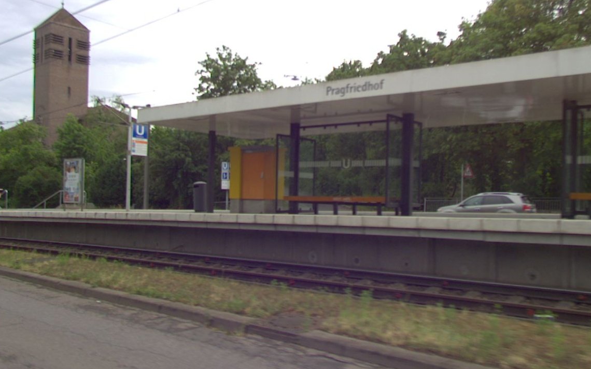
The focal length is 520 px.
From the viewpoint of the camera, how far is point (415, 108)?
1174 centimetres

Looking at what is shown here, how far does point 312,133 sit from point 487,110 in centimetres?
641

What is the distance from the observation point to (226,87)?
4961cm

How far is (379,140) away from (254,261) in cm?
3327

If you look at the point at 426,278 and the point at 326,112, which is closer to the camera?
the point at 426,278

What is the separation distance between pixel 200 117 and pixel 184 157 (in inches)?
1251

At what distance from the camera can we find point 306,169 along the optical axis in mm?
14691

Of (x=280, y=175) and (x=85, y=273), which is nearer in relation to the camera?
(x=85, y=273)

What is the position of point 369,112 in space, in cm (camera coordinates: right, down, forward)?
(179, -168, 1245)

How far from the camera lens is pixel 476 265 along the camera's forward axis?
944cm

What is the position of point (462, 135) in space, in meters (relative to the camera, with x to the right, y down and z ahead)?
(10.10, -2.90, 31.26)

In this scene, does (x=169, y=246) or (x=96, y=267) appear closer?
(x=96, y=267)

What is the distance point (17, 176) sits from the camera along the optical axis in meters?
68.1

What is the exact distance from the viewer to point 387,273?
10.5 metres

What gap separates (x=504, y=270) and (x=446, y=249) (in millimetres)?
1106

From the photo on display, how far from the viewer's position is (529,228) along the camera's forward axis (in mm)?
8250

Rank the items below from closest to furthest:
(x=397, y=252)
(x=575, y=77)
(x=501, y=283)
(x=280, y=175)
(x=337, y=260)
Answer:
(x=575, y=77), (x=501, y=283), (x=397, y=252), (x=337, y=260), (x=280, y=175)

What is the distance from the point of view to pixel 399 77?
33.3 feet

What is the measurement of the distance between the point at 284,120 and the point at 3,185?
6582 centimetres

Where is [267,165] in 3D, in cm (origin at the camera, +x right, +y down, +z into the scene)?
(-81, -55, 1524)

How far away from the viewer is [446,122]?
44.7ft

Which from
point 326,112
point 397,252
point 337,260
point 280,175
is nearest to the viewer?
point 397,252

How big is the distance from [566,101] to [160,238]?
36.9 ft
